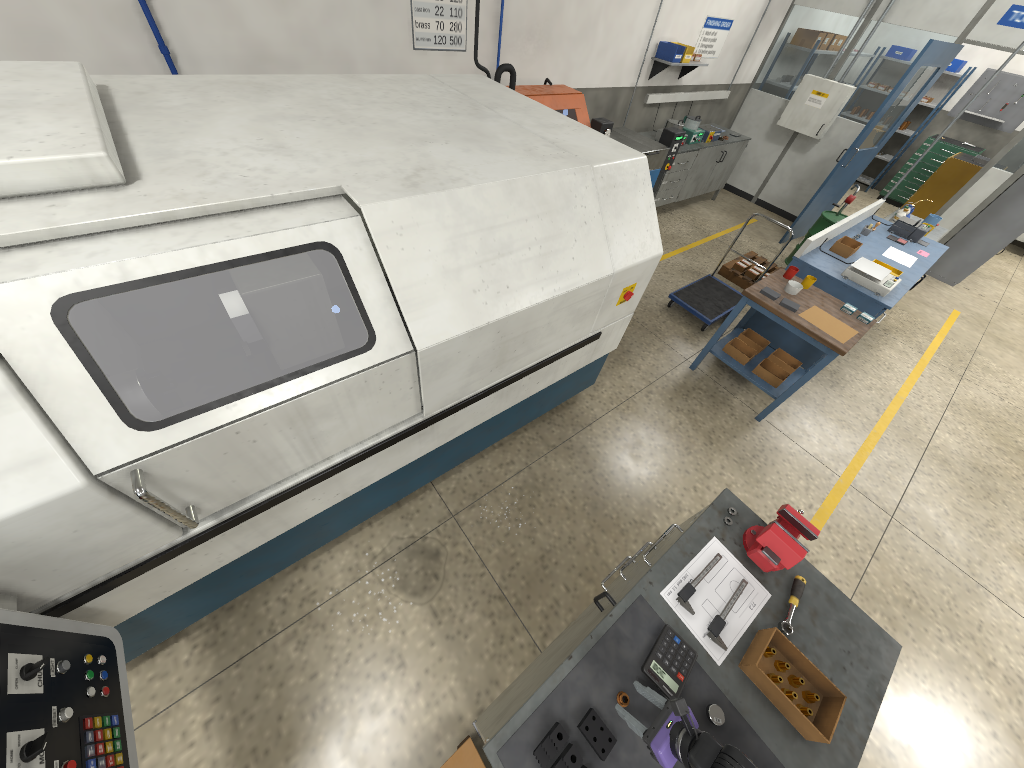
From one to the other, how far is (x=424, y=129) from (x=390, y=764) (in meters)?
2.59

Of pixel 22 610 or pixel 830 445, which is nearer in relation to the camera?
pixel 22 610

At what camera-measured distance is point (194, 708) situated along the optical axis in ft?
4.70

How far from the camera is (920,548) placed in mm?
2292

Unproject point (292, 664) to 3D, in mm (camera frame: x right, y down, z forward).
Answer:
(-949, 1212, 1554)

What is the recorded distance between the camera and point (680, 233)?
15.529 feet

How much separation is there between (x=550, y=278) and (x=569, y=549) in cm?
146.7

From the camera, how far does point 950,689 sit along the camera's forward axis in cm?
181.7

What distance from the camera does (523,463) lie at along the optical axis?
230.8 centimetres

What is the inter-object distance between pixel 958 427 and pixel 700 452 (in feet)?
8.25

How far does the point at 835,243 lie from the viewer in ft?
9.30

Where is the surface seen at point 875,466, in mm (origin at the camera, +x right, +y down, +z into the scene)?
(2698, 612, 2669)

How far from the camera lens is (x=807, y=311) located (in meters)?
2.41

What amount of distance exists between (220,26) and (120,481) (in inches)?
98.17

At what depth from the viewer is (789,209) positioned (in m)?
5.46

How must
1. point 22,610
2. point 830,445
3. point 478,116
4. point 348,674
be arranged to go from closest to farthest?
point 22,610 < point 348,674 < point 478,116 < point 830,445

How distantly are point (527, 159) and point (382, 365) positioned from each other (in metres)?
1.03

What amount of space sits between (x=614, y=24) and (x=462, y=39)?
1.66 metres

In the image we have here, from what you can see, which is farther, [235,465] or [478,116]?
[478,116]

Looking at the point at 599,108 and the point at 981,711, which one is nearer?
the point at 981,711

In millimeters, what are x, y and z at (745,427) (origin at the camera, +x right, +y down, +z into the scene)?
(1783, 332, 2746)

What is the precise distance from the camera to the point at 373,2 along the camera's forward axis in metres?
2.24

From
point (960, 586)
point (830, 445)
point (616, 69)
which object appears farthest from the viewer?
point (616, 69)
